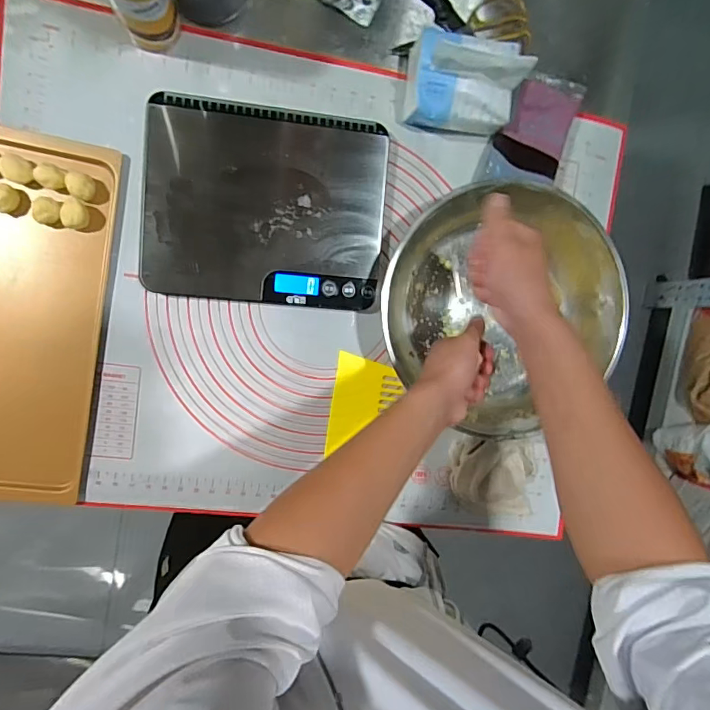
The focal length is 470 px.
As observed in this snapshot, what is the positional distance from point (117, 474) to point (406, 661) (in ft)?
1.439

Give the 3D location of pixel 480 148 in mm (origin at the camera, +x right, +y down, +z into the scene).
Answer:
(165, -271, 614)

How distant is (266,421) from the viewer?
61.8 centimetres

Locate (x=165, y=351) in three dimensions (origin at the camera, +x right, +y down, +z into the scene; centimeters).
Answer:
(-24.0, -0.4, 59.1)

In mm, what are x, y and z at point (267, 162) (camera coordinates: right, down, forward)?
(-105, -230, 559)

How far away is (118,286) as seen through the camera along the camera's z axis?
1.894ft

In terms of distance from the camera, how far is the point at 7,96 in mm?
546

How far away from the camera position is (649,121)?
5.723 ft

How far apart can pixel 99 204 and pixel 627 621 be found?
0.664 meters

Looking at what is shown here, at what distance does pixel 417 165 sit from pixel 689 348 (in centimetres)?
115.2

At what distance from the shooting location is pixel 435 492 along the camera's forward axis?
65.8 cm

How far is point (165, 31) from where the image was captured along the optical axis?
0.517 meters

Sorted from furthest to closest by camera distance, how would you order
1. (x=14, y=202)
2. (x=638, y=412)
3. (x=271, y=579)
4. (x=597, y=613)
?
(x=638, y=412), (x=14, y=202), (x=597, y=613), (x=271, y=579)

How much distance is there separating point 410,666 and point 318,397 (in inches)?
13.76

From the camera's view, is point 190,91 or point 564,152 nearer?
point 190,91

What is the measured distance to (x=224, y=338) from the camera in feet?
1.974

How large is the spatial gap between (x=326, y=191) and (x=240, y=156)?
109mm

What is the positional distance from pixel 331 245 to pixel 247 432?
266 mm

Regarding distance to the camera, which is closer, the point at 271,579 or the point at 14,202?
the point at 271,579

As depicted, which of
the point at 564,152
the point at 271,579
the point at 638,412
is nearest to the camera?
the point at 271,579

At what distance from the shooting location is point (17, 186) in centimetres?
53.6

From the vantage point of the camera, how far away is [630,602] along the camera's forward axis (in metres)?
0.318
